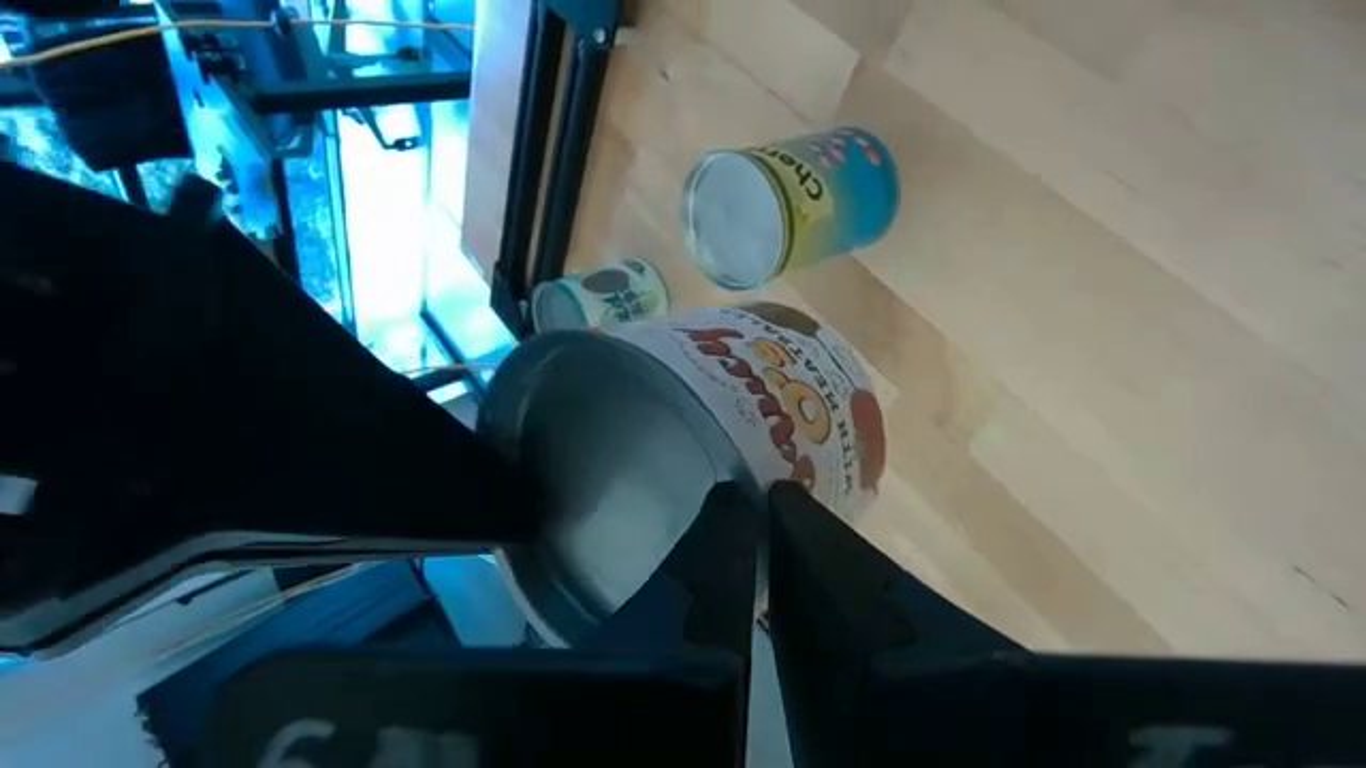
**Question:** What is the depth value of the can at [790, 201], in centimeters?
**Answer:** Around 32.0 centimeters.

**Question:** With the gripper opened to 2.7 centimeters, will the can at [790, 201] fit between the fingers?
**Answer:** No

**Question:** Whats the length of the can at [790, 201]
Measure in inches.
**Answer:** It measures roughly 4.6 inches.

